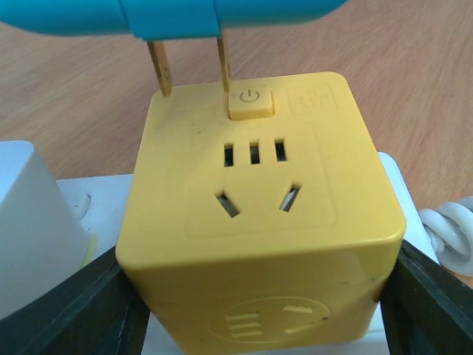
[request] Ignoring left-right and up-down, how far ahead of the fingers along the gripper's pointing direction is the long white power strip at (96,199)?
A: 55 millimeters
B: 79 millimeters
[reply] A
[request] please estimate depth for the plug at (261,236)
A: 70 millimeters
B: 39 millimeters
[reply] A
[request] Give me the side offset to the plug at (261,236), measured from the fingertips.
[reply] 1 millimeter to the left.
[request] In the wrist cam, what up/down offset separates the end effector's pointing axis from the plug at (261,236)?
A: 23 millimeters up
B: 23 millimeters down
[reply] A
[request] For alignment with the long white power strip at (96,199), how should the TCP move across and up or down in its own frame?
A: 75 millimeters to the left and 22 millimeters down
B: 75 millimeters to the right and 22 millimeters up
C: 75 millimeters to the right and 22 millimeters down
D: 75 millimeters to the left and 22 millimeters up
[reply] A
